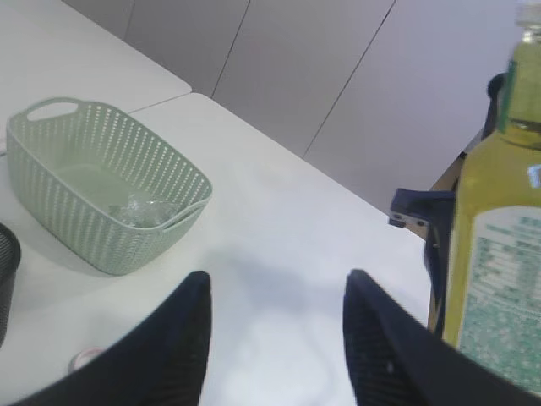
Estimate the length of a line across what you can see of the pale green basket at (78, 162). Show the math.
Actual span: about 17.3 cm
Edge pixels: (51, 232), (140, 123)
Apparent span = sqrt((140 - 51)^2 + (232 - 123)^2) = 141 px
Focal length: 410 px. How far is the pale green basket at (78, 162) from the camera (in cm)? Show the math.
Depth = focal length * actual span / apparent span = 410 * 17.3 / 141 = 50.3 cm
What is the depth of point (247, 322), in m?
0.488
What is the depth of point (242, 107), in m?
1.466
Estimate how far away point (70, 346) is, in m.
0.381
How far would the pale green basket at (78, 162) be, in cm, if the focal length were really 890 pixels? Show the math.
Depth = focal length * actual span / apparent span = 890 * 17.3 / 141 = 109.2 cm
